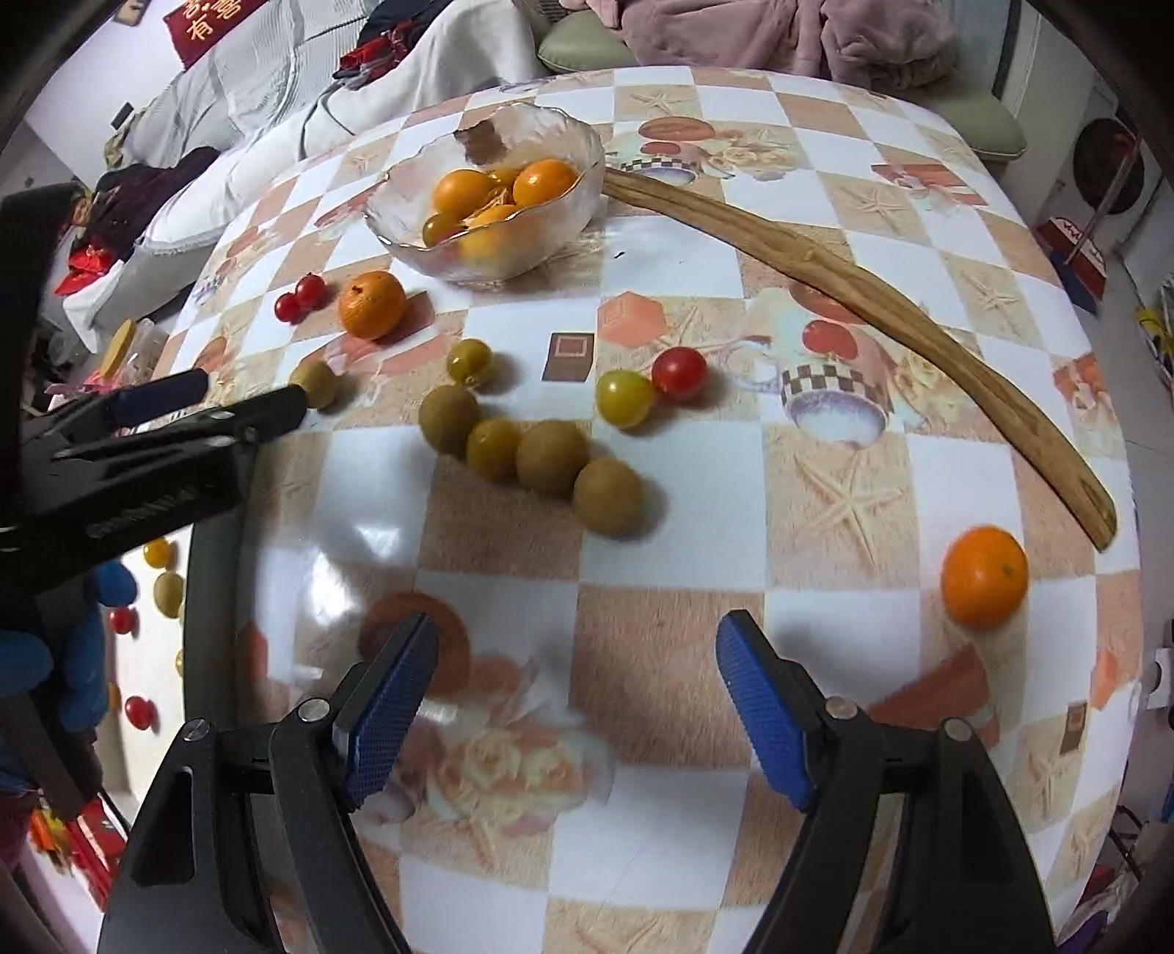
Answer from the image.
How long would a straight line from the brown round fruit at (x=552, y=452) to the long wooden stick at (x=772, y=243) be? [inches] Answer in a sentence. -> The direct distance between the brown round fruit at (x=552, y=452) and the long wooden stick at (x=772, y=243) works out to 5.9 inches.
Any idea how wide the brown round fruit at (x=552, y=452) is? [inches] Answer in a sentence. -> Width-wise, the brown round fruit at (x=552, y=452) comes in at 0.9 inches.
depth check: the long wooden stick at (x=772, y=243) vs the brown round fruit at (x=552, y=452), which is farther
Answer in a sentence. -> Comparing the long wooden stick at (x=772, y=243) with the brown round fruit at (x=552, y=452), the object at greater depth is the long wooden stick.
